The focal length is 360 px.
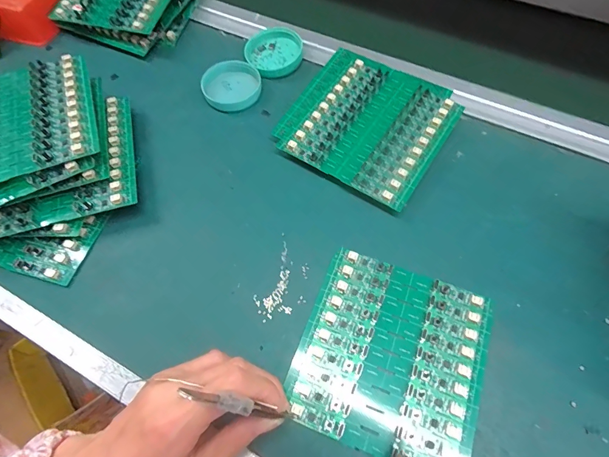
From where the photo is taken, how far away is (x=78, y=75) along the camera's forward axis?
1.169 ft

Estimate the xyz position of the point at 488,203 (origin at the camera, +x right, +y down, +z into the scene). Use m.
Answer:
(0.176, -0.024, 0.345)

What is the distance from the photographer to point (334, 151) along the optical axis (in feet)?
1.143

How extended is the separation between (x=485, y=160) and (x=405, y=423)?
0.840ft

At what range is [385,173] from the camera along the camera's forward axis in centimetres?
33.4

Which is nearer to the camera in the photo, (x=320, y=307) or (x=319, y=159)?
(x=320, y=307)

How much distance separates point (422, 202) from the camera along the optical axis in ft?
1.122

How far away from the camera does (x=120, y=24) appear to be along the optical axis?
1.386 feet

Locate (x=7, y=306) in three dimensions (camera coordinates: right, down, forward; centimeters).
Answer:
(-24.9, 6.5, 30.2)

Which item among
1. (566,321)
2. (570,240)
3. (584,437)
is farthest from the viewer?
(570,240)

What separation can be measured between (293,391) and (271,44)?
38.0 centimetres

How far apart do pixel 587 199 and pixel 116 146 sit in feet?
1.464

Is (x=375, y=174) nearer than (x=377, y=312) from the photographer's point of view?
No

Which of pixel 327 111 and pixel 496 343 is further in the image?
pixel 327 111

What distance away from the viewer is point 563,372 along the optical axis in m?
0.269

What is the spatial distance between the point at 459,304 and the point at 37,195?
0.367m

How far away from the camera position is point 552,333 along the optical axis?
0.934ft

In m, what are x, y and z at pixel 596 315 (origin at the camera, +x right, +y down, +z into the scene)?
(0.232, 0.069, 0.287)

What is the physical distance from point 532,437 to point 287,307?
19.7cm

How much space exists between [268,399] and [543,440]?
7.73 inches

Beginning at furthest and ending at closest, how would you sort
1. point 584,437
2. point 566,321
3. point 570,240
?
point 570,240 → point 566,321 → point 584,437

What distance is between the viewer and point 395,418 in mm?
256

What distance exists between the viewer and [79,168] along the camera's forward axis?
31.3cm
